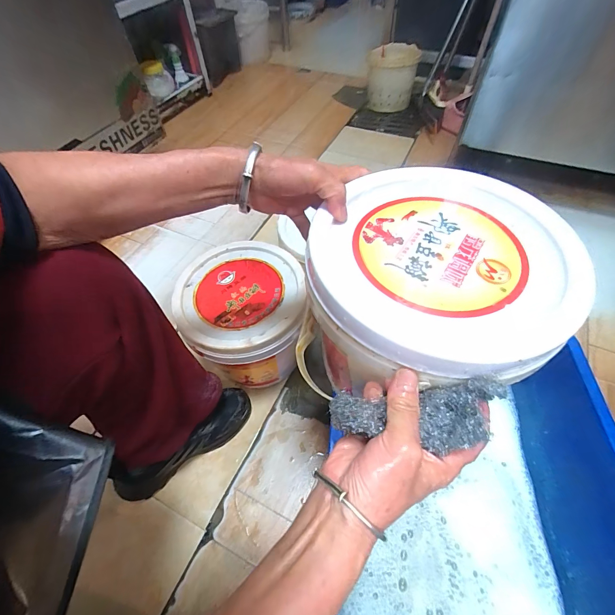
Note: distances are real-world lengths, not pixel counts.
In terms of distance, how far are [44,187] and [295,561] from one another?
0.347 meters

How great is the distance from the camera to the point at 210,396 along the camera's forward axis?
0.567 metres

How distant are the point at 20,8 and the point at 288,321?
90.4 cm

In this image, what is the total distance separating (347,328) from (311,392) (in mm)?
468

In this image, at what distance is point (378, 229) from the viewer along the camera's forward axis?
0.318 m

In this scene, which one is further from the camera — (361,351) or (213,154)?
(213,154)

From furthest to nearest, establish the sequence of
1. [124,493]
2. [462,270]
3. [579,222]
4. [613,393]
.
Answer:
[579,222], [613,393], [124,493], [462,270]

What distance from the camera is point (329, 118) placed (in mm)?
1496

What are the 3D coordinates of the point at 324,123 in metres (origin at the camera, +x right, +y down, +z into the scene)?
(0.082, -0.873, 1.520)

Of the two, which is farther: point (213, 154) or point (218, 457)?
point (218, 457)

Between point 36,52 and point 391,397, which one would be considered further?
point 36,52

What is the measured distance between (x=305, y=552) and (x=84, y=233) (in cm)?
32.0

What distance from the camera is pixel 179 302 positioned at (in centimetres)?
57.9

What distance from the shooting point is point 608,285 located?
819 mm

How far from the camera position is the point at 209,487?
607 millimetres

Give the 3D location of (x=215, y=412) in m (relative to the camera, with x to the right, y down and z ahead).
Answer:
(-0.178, 0.204, 0.622)

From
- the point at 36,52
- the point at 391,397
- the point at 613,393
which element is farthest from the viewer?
the point at 36,52

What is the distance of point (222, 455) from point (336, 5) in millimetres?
2776

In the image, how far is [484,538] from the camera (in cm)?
51.1

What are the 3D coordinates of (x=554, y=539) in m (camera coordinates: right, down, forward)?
(0.372, 0.349, 0.482)

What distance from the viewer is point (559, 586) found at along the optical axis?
1.544ft

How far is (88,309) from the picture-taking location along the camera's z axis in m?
0.302

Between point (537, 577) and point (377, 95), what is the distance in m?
1.590
